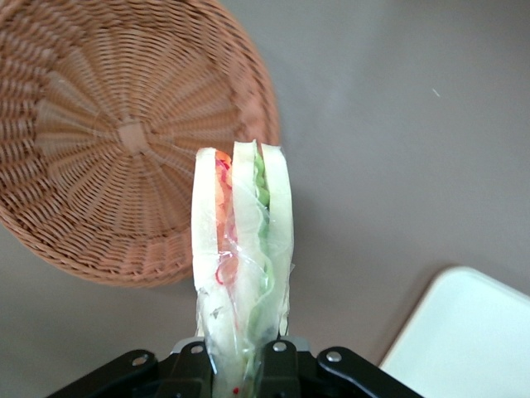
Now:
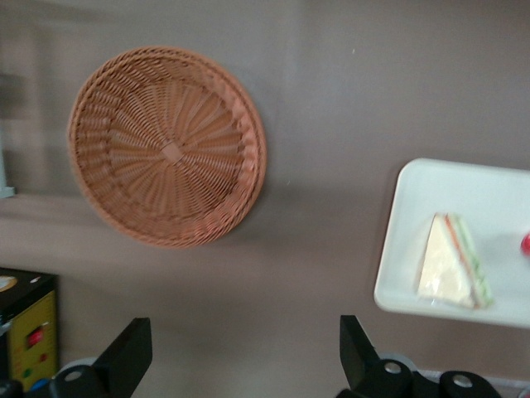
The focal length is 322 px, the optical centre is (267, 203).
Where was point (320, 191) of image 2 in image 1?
[321, 265]
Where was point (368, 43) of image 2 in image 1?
[459, 89]
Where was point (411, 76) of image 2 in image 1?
[498, 155]
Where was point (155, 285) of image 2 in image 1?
[41, 314]
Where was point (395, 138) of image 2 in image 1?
[447, 230]
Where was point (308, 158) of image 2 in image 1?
[322, 215]
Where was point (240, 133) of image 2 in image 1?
hidden
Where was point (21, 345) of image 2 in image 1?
out of view
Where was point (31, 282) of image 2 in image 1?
out of view
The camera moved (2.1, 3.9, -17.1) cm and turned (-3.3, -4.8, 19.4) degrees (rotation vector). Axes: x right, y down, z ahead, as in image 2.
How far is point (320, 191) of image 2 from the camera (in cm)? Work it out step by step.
Match in image 1: (321, 265)
Lens distortion: small
With the camera's turn undone = (321, 265) rotated by (3.3, 4.8, -19.4) degrees = (363, 221)
Parallax in x = 363 - 320 = 43 px
Pixels from centre = 363 - 267 = 96 px
Depth = (focal length * move right - pixels from centre * move ahead) / parallax = (322 * 2.1 - 96 * (-17.1)) / 43 = (676.2 - (-1641.6)) / 43 = 2317.8 / 43 = 53.9 cm
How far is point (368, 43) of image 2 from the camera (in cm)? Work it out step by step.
Match in image 1: (459, 89)
Lens distortion: small
With the camera's turn undone = (459, 89) rotated by (3.3, 4.8, -19.4) degrees = (446, -6)
Parallax in x = 446 - 368 = 78 px
Pixels from centre = 446 - 267 = 179 px
Depth = (focal length * move right - pixels from centre * move ahead) / parallax = (322 * 2.1 - 179 * (-17.1)) / 78 = (676.2 - (-3060.9)) / 78 = 3737.1 / 78 = 47.9 cm
